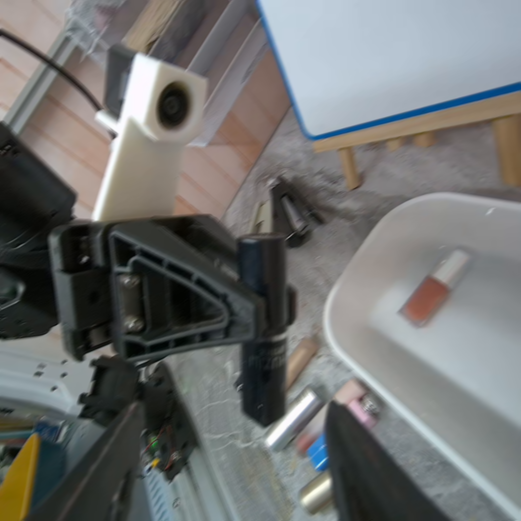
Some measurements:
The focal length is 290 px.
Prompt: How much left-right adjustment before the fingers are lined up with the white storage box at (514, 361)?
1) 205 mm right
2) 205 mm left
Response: 1)

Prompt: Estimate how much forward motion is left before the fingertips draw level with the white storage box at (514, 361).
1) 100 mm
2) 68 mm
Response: 1)

